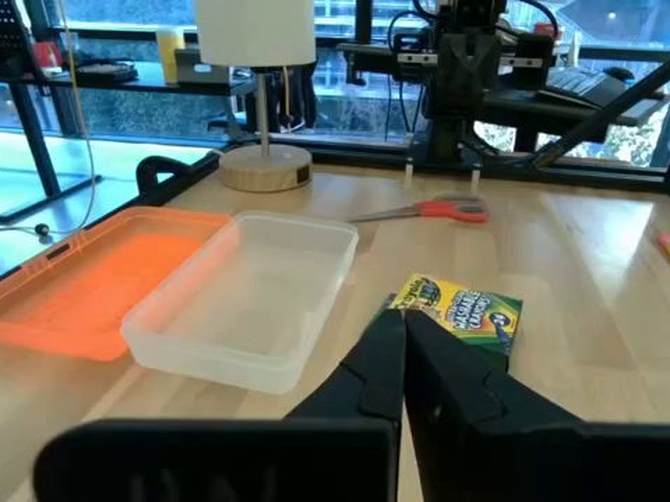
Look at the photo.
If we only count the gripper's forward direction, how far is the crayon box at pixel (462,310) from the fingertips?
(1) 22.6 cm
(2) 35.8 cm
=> 1
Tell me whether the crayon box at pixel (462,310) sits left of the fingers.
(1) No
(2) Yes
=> 1
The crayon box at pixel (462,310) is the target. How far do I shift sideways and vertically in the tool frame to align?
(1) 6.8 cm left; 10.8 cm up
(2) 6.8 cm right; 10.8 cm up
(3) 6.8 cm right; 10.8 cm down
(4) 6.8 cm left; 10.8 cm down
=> 3
